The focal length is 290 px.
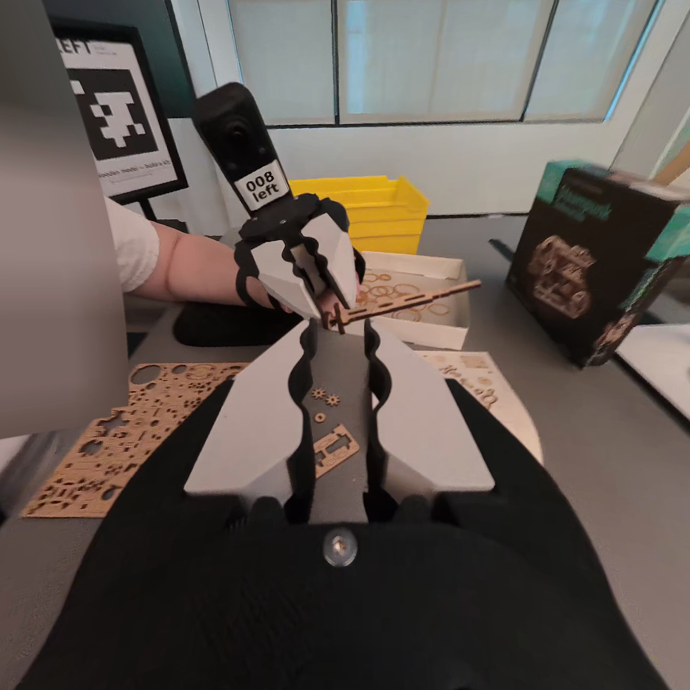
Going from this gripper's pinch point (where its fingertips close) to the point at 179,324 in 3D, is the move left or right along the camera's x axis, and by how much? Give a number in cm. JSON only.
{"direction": "left", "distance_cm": 21.5}

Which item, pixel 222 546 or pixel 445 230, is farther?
pixel 445 230

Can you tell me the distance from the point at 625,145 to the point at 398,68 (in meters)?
2.07

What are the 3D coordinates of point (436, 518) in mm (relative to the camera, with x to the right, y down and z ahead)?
(21, 39, 66)

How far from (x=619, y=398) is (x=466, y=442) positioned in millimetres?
338

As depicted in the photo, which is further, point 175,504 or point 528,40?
point 528,40

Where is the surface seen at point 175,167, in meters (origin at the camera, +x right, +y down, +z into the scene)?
(-0.460, -0.482, 0.785)

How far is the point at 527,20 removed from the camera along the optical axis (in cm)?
206.3

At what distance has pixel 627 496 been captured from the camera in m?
0.23

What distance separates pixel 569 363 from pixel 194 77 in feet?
9.54

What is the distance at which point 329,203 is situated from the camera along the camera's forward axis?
0.764 feet

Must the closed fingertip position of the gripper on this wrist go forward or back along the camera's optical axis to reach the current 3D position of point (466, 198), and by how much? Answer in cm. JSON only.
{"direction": "forward", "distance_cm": 257.0}

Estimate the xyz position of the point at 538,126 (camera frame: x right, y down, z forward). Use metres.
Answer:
(1.612, -1.819, 2.412)

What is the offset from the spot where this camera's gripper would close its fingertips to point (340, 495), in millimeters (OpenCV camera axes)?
(-2, 133, 78)

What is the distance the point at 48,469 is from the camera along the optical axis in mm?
249

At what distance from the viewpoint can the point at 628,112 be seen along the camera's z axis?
2.38m

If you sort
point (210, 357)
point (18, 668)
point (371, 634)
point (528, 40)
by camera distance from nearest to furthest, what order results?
point (371, 634)
point (18, 668)
point (210, 357)
point (528, 40)

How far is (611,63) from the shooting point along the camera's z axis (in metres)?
2.23

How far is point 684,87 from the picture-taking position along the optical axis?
6.791 feet

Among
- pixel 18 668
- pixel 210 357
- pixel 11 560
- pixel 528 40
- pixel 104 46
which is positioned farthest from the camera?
pixel 528 40

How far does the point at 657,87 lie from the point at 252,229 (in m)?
3.71

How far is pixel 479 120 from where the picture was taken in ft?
7.92

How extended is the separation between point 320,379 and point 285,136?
2720 millimetres

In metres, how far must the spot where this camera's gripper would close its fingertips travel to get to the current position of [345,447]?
0.15

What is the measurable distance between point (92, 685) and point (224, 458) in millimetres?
36

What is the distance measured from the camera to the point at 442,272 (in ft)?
1.58

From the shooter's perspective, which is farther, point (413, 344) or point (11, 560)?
point (413, 344)
